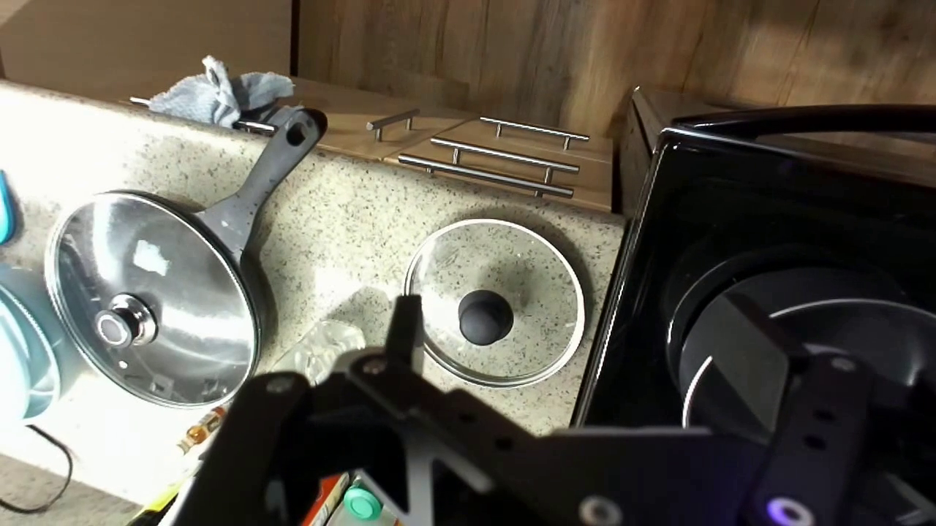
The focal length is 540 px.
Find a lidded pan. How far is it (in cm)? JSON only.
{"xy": [157, 292], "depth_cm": 57.1}
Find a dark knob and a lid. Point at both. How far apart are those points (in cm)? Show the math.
Dark knob: at (485, 318), depth ~ 50.5 cm
Lid: at (538, 292), depth ~ 54.2 cm
Difference in the image plane ~ 5.9 cm
Depth difference = 54.2 - 50.5 = 3.7 cm
Distance = sqrt(difference in the image plane**2 + depth difference**2) = sqrt(5.9**2 + 3.7**2) = 7.0 cm
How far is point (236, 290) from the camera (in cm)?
56.0
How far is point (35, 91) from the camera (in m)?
0.62
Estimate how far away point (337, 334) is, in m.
0.59
